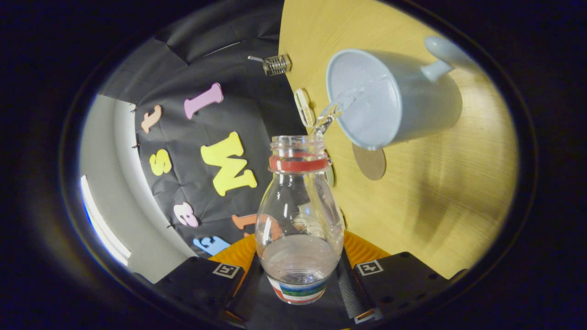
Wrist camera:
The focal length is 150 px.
From the camera, how far is the spot at pixel (231, 107)? A rough figure will do.
=> Approx. 688 mm
Farther one, the spot at pixel (208, 122) or the spot at pixel (405, 207)?
=> The spot at pixel (208, 122)
Which one is deeper in the image, the spot at pixel (390, 195) or the spot at pixel (366, 255)?
=> The spot at pixel (390, 195)
Range to the spot at pixel (292, 184)? A rough figure will do.
=> Approx. 85 mm
If I'm looking through this camera, how far away is the spot at pixel (206, 76)? A rough figure will do.
=> Approx. 614 mm
Not the pixel distance, the real one: how far is the spot at pixel (390, 195) from the spot at pixel (292, 184)? A rough figure will do.
=> Approx. 203 mm
